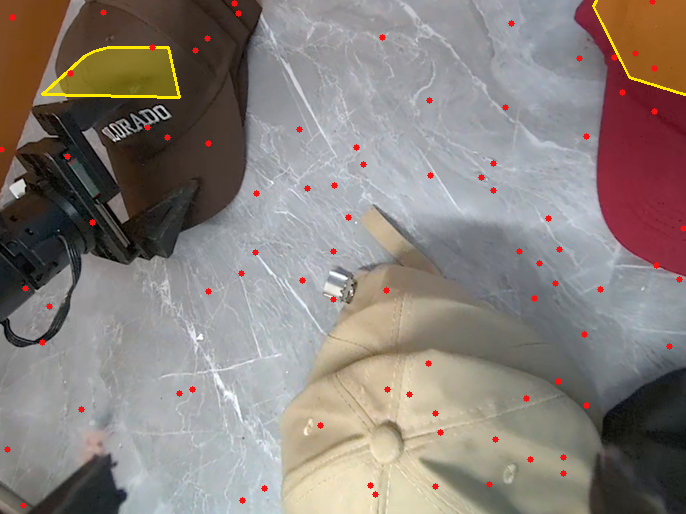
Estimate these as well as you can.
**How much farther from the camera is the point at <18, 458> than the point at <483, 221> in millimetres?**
171 mm, approximately.

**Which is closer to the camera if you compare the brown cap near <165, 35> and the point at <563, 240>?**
It's the point at <563, 240>.

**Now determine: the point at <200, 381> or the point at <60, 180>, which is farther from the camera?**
It's the point at <200, 381>.

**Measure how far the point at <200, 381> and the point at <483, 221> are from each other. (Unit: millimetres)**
I'd say 289 mm.

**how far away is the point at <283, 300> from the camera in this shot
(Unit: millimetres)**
About 440 mm from the camera.

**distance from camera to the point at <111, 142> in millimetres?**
478 mm.

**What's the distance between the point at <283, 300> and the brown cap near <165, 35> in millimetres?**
They're about 250 mm apart.

